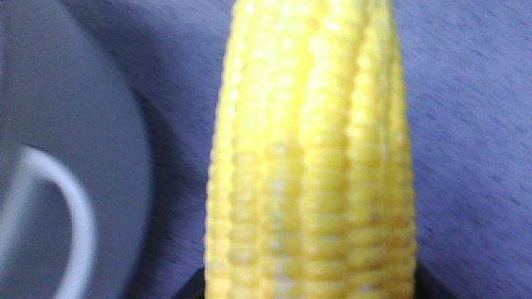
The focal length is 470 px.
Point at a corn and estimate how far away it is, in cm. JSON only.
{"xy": [310, 252], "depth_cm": 7.8}
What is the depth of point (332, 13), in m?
0.09
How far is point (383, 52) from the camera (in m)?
0.09
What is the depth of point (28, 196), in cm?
15.2
